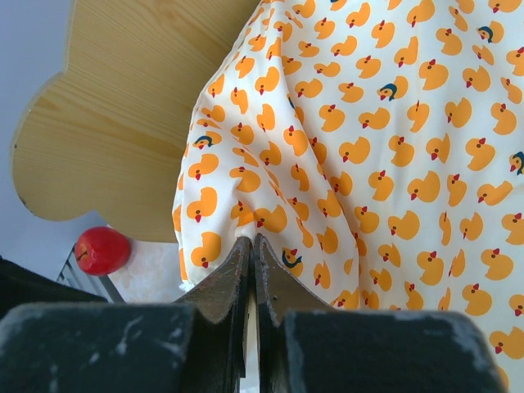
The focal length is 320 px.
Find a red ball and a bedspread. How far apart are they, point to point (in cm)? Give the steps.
Red ball: pixel (101, 250), depth ≈ 48.0 cm
Bedspread: pixel (368, 147), depth ≈ 17.6 cm
Offset in the image plane ≈ 31.7 cm
Depth offset = 48.0 - 17.6 = 30.4 cm
Straight-line distance = √(offset in the image plane² + depth offset²) = √(31.7² + 30.4²) = 43.9 cm
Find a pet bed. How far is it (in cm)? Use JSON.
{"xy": [123, 106], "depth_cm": 22.9}
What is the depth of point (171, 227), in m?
0.316
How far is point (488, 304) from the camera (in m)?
0.165
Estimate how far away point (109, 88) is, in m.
0.217
